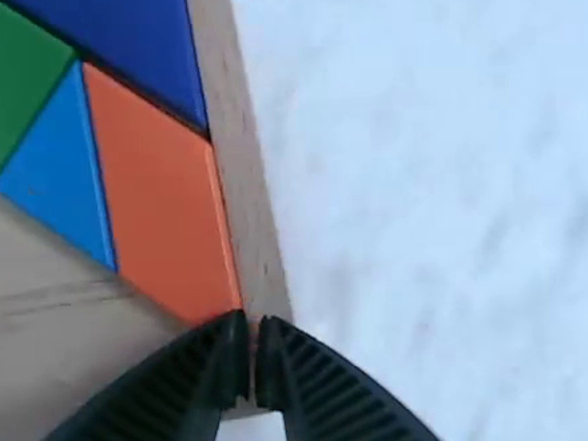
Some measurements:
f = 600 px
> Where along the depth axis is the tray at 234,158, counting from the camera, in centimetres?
Its depth is about 12.8 cm.
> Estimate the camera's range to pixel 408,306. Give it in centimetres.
Looks like 13.5 cm.
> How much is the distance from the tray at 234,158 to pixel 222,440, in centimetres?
My estimate is 6.4 cm.
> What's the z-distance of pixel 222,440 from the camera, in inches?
It's 5.3 in away.
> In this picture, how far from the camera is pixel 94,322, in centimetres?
It's about 13.1 cm away.
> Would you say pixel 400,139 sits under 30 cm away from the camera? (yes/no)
yes
